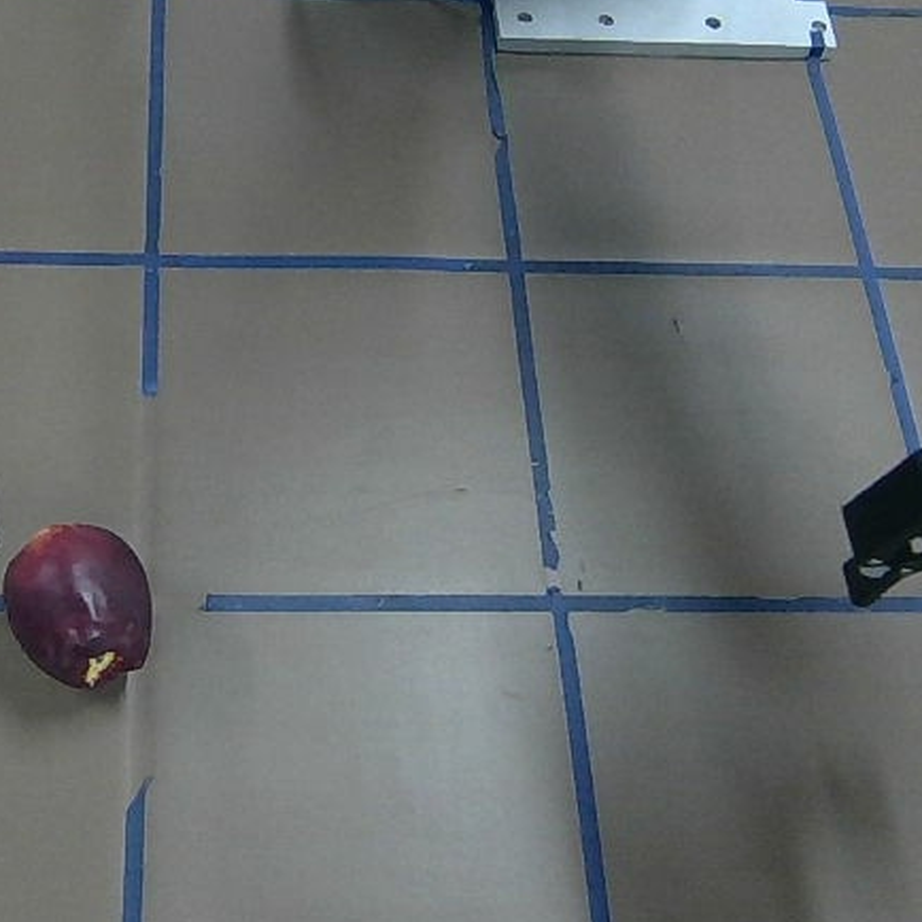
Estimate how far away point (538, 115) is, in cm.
104.3
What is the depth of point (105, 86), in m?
1.038
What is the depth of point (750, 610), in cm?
86.6
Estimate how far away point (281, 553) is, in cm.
86.6
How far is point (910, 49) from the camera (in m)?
1.092
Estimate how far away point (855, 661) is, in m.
0.856
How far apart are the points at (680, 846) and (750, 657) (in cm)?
12.2
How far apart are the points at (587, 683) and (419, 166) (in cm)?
37.7
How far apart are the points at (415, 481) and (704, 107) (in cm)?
37.3
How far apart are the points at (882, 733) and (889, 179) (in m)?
0.404
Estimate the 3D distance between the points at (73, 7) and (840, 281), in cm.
57.1
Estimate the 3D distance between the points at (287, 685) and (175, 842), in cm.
10.6
